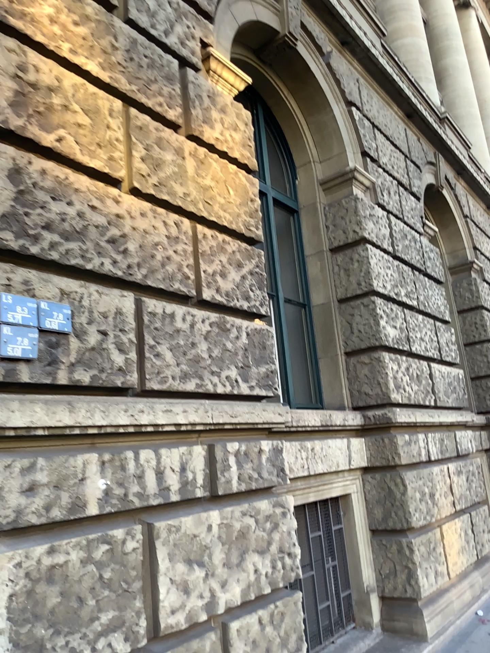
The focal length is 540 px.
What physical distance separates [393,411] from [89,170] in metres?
3.45

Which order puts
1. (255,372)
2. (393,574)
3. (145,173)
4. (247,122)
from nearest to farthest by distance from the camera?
(145,173), (255,372), (247,122), (393,574)

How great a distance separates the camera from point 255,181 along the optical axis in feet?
12.0

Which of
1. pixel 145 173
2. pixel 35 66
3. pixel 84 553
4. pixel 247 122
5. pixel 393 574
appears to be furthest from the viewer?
pixel 393 574

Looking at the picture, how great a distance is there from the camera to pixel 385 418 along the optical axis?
4711 millimetres

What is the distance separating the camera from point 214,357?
2916 mm

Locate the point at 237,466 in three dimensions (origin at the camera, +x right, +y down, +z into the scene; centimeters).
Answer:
(-3, 78, 285)

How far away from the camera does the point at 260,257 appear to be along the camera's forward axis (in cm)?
353

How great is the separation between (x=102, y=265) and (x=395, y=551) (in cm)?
349

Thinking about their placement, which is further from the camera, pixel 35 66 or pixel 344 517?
pixel 344 517

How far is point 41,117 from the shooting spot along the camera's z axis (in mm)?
2324

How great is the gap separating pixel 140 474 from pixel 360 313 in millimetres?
3095

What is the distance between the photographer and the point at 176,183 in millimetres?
2977

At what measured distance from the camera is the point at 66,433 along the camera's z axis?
7.04 feet

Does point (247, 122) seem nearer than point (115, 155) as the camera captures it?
No

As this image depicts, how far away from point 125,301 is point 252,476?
3.91ft

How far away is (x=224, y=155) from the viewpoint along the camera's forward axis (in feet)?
11.2

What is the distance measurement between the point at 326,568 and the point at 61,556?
9.37 ft

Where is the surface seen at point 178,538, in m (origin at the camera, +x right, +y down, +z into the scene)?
(-0.29, 0.98, 2.42)

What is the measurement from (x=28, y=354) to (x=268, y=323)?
5.45 ft

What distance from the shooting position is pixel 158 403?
248 cm

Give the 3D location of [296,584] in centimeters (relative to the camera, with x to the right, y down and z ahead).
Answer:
(29, 148, 303)

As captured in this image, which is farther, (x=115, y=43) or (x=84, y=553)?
(x=115, y=43)
